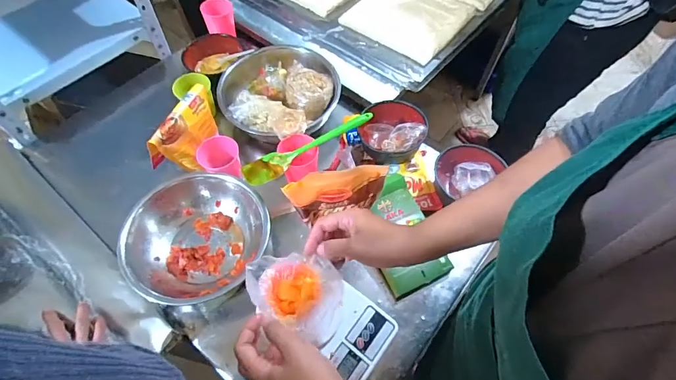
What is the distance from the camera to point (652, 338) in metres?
0.166

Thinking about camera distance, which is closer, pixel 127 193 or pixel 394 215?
pixel 394 215

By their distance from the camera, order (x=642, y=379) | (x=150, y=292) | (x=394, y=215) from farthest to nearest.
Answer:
(x=394, y=215), (x=150, y=292), (x=642, y=379)

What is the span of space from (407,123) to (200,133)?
0.420m

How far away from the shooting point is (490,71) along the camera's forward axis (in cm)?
170.0

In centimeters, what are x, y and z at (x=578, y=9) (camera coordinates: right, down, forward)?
(56.6, -42.5, 86.7)

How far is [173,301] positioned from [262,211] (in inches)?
8.10

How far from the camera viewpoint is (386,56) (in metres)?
0.852

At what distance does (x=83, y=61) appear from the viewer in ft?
2.633

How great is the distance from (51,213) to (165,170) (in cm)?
23.5

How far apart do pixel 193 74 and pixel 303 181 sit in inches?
18.05

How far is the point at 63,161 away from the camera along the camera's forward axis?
0.802 m

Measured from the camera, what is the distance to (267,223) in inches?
26.71

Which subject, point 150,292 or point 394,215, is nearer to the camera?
point 150,292

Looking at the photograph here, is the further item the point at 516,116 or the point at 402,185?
the point at 516,116

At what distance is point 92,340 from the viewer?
0.535 meters

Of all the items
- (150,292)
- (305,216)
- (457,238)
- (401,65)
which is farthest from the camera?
(401,65)

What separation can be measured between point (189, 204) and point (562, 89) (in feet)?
3.349

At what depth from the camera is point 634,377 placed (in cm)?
16.6

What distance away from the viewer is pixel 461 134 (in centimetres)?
167.8

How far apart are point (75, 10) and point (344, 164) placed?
0.729 metres

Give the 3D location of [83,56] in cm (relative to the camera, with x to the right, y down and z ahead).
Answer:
(-56.1, -29.5, 81.2)

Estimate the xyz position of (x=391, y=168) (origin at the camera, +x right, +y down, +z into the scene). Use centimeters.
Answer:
(11.2, -4.5, 77.2)
